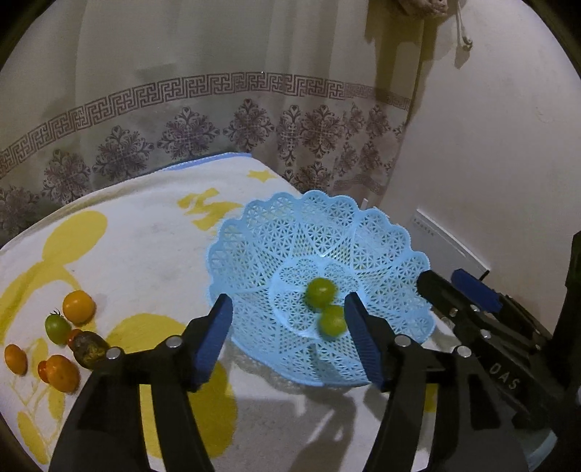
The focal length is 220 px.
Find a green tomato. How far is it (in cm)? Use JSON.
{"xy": [321, 291], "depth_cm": 20.5}
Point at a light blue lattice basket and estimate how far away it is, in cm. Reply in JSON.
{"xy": [285, 241], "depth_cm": 26.1}
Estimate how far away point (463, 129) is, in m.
0.540
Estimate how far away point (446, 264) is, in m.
0.766
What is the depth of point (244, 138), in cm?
51.7
